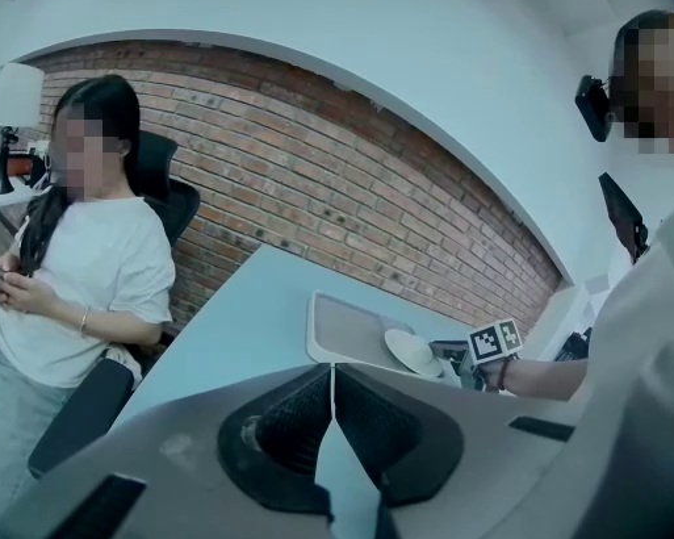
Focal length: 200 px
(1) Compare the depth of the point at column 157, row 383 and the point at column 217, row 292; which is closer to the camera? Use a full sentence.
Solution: Of the point at column 157, row 383 and the point at column 217, row 292, the shallower in depth is the point at column 157, row 383.
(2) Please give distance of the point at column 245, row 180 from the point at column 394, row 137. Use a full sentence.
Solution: The point at column 245, row 180 and the point at column 394, row 137 sit about 0.61 m from each other.
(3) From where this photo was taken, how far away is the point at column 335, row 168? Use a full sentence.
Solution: The camera is separated from the point at column 335, row 168 by 0.71 m.
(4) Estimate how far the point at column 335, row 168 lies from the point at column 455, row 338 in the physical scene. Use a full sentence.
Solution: The point at column 335, row 168 lies at a distance from the point at column 455, row 338 of about 0.84 m.
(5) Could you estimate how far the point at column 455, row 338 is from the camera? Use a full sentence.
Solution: The point at column 455, row 338 appears at a camera distance of 0.76 m.
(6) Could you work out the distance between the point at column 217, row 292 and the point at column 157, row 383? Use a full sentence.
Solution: Measured point to point, the point at column 217, row 292 and the point at column 157, row 383 are 0.22 m apart.
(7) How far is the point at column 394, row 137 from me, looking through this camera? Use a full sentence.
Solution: The range from the camera to the point at column 394, row 137 is 0.69 m.
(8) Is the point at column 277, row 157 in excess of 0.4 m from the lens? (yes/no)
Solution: Yes
